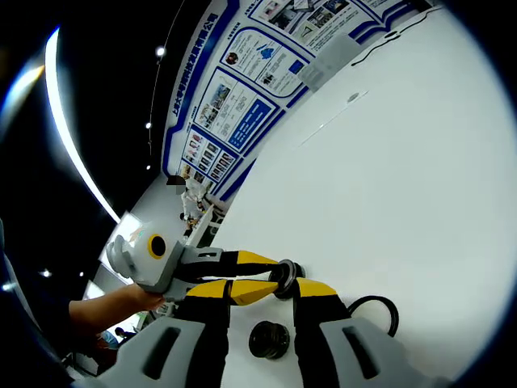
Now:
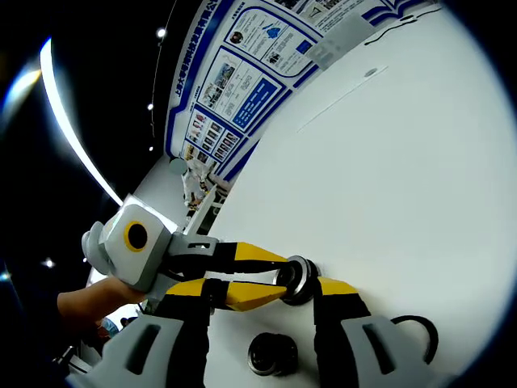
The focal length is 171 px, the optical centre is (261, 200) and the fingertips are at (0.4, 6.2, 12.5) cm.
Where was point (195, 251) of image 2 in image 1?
[204, 259]
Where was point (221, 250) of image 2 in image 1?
[225, 257]
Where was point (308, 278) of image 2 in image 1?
[293, 276]
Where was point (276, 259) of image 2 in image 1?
[269, 262]
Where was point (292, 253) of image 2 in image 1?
[282, 257]
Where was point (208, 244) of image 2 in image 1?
[215, 253]
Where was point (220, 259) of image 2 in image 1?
[225, 264]
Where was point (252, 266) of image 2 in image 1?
[250, 269]
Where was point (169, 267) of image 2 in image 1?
[181, 274]
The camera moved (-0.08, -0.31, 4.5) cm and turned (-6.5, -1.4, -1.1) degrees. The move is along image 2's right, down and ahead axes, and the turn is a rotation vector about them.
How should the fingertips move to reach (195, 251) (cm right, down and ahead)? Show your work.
Same point in image 1: (204, 259)
Lens distortion: small
With the camera's turn undone = (204, 259) rotated by (6.5, 1.4, 1.1) degrees = (209, 237)
Parallax in x = 209 - 195 = 14 px
Pixels from centre = 209 - 261 = -52 px
Depth = (focal length · move right - pixels from centre · move ahead) / parallax = (171 · (-0.08) - (-52) · 4.5) / 14 = (-13.68 - (-234)) / 14 = 220.32 / 14 = 15.7 cm
Right of the camera ≈ -6.7 cm
Down from the camera ≈ 5.2 cm
From the fingertips = (right, down, depth) - fingertips = (-6.7, 5.2, 15.7) - (0.4, 6.2, 12.5) = (-7.1, -1.0, 3.2) cm
Between the fingers? no
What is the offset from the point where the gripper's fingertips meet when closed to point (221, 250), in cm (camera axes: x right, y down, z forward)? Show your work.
Same point in image 1: (225, 257)
Lens distortion: too large to triangulate
Depth by eye ≈ 15.5 cm
Right of the camera ≈ -3.8 cm
Down from the camera ≈ 4.8 cm
From the fingertips = (right, down, depth) - fingertips = (-3.8, 4.8, 15.5) - (0.4, 6.2, 12.5) = (-4.2, -1.4, 3.0) cm
Between the fingers? no
